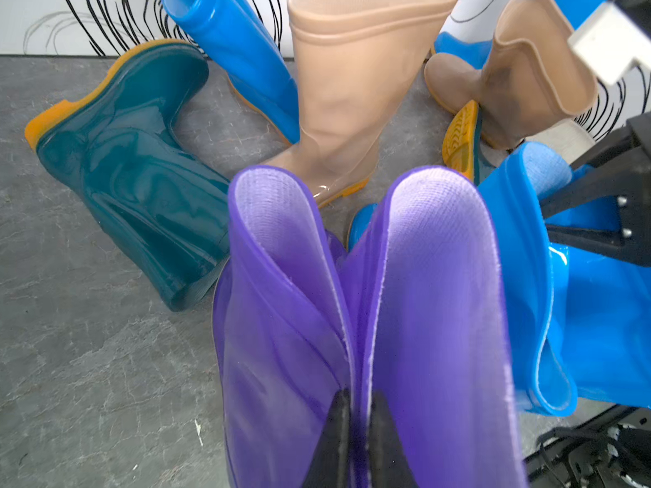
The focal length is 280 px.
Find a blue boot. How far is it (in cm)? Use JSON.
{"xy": [214, 13], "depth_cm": 22.0}
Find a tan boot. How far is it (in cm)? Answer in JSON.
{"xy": [364, 33], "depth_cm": 21.9}
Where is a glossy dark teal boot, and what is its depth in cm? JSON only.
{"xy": [103, 142], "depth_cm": 33.9}
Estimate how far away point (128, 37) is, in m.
0.474
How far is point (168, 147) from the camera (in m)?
0.355
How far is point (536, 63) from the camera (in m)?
0.333
